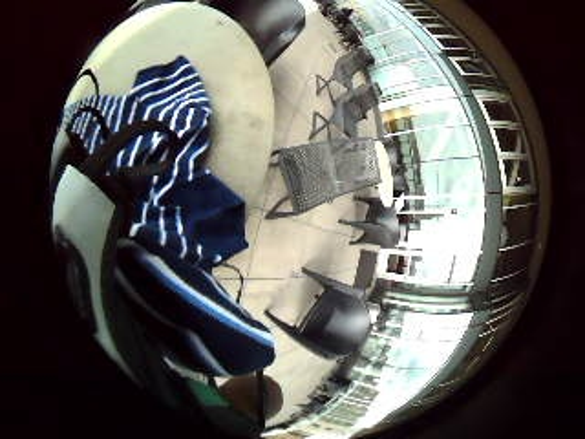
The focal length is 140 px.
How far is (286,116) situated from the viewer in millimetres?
1381

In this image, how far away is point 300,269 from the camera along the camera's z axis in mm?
1479

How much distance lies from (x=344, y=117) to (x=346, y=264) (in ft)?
7.493

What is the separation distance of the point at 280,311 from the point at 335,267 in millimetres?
1089

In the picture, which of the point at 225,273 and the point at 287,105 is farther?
the point at 287,105

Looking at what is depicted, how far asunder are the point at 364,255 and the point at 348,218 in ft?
4.202

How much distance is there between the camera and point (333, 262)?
196.8 cm

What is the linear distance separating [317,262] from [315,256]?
102 mm

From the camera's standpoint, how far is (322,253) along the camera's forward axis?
1755mm

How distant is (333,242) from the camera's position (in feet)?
6.338

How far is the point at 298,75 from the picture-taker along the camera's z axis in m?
1.489

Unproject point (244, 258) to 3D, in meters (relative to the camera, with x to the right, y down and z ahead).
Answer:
(-0.407, 0.468, 1.033)

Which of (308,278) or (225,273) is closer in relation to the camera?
(225,273)

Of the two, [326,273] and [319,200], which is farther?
[326,273]

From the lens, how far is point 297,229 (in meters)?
1.426

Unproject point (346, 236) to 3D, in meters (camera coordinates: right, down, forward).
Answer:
(0.842, 0.609, 2.208)

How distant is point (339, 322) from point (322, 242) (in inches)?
38.25

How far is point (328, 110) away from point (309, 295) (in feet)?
8.760

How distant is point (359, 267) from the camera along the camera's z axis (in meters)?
2.648

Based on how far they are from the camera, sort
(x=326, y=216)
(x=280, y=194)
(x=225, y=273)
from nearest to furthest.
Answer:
(x=225, y=273), (x=280, y=194), (x=326, y=216)

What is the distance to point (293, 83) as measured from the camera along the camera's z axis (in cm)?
143.4

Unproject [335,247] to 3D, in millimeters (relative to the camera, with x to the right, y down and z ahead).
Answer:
(592, 708, 1980)

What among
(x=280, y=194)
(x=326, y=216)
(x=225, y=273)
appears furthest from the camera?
(x=326, y=216)
